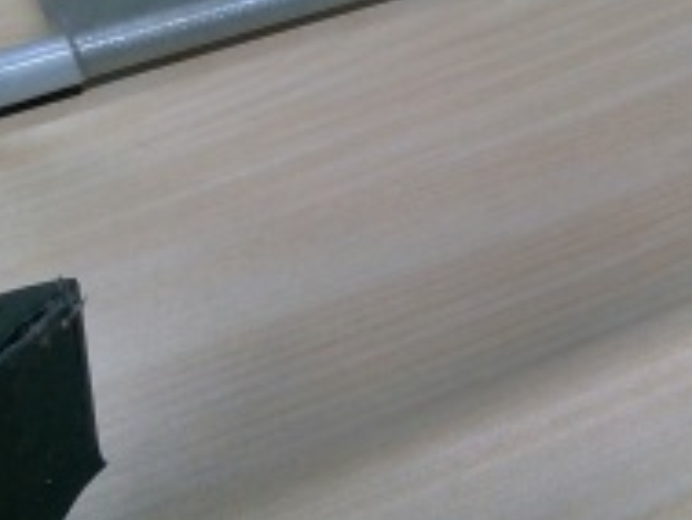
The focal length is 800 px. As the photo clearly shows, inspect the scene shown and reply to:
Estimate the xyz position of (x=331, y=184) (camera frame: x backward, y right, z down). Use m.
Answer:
(-0.169, -0.003, -0.016)

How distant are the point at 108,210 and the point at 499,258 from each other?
0.080 m

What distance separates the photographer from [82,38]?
0.179 metres

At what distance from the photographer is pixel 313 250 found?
161mm

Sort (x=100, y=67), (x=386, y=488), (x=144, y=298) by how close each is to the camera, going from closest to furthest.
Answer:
1. (x=386, y=488)
2. (x=144, y=298)
3. (x=100, y=67)

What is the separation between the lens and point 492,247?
160mm

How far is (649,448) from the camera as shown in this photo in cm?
13.8

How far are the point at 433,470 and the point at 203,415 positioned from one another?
4.2 centimetres

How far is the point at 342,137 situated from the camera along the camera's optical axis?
175 mm

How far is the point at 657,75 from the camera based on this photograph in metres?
0.184

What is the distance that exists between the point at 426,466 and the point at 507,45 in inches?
4.13

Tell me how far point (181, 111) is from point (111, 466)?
0.080 metres

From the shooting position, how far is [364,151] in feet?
0.569

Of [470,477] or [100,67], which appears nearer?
[470,477]

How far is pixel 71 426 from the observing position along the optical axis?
0.089 metres

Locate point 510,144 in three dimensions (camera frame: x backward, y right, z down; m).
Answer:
(-0.174, 0.037, -0.025)

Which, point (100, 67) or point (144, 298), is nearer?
point (144, 298)

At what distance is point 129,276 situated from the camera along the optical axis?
6.22 inches

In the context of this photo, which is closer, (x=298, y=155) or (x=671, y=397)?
(x=671, y=397)

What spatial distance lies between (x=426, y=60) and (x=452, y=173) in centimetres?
3.4

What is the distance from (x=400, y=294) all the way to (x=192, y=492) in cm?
5.2

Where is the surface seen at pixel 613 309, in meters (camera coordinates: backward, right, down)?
(-0.152, 0.053, 0.010)

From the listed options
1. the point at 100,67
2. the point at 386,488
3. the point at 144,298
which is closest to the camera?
the point at 386,488
